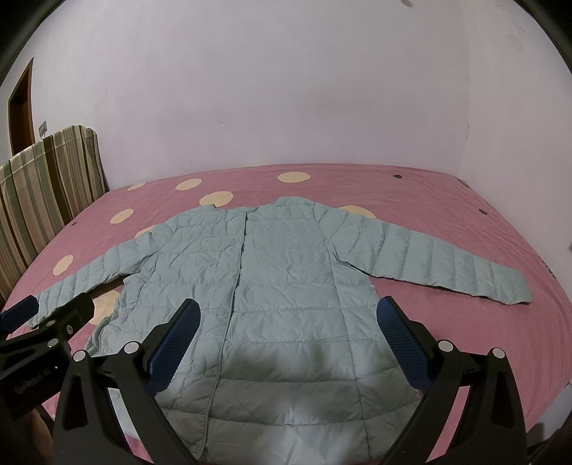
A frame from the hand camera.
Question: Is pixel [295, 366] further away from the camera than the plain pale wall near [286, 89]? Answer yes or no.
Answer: No.

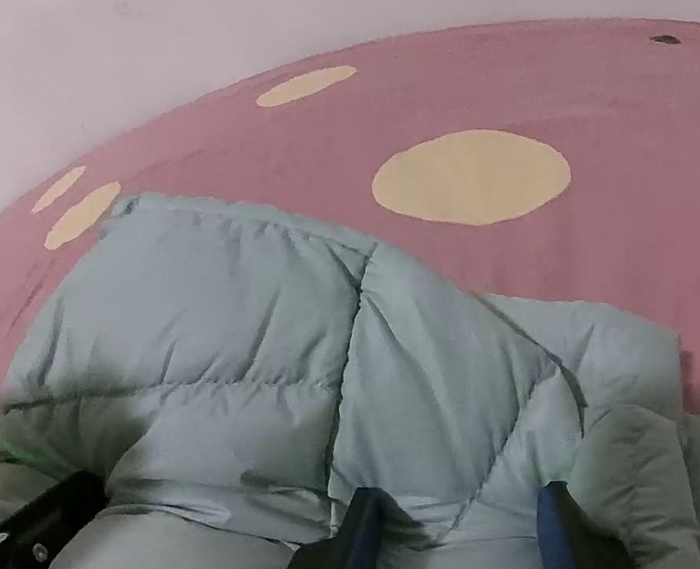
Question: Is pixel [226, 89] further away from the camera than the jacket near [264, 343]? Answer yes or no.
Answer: Yes.

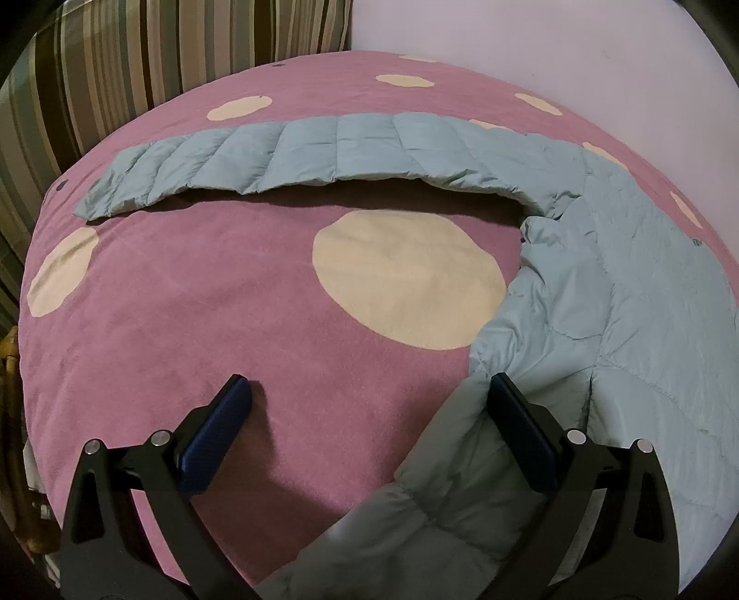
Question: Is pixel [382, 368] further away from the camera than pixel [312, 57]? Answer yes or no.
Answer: No.

